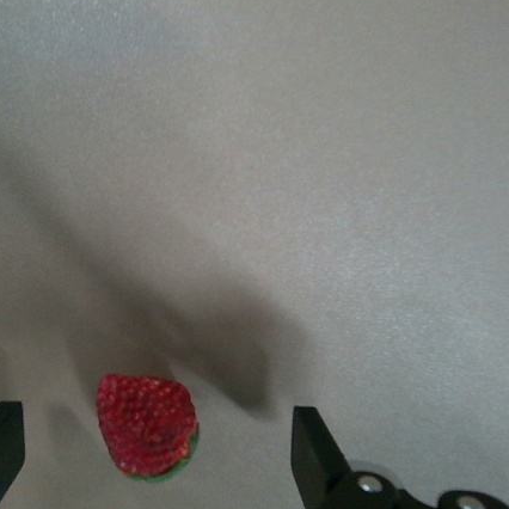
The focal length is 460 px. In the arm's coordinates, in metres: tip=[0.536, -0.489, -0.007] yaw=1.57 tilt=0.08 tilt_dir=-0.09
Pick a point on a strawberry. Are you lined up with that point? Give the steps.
Strawberry: at (148, 419)
Spot straight below the gripper: (158, 432)
Gap right in the picture ≈ -0.001 m
Gap up in the picture ≈ 0.016 m
Picture right, in the arm's axes = (cos(yaw), sin(yaw)) = (cos(1.57), sin(1.57)) = (0.001, 1.000)
Picture up, in the arm's axes = (-sin(yaw), cos(yaw)) = (-1.000, 0.001)
Move = gap right × picture right + gap up × picture up = -0.001 × (0.001, 1.000) + 0.016 × (-1.000, 0.001) = (-0.016, -0.001) m
New position = tip + move = (0.536, -0.489) + (-0.016, -0.001) = (0.520, -0.490) m
Length of the move = √((-0.016)² + (-0.001)²) = 0.016 m
Lined up (within 0.02 m)? 0.016 < 0.02, so yes
